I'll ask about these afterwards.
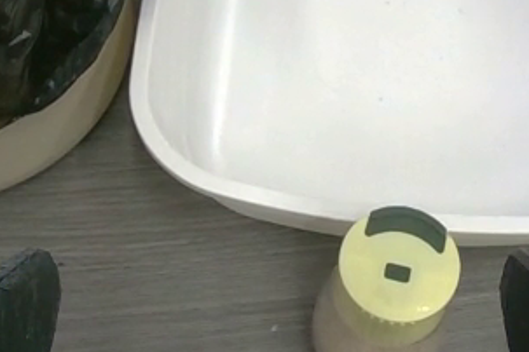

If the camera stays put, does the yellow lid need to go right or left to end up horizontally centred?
left

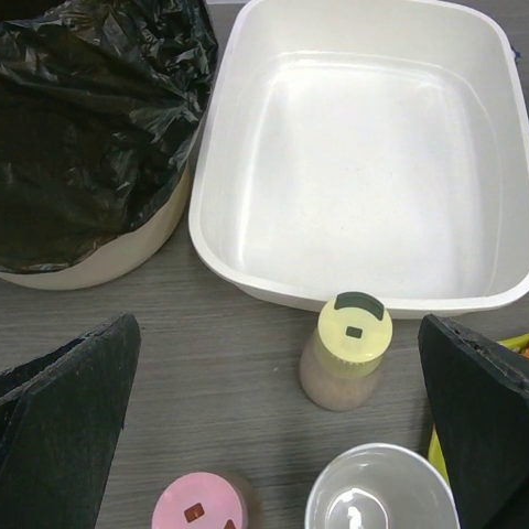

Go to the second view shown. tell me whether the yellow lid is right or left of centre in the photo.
right

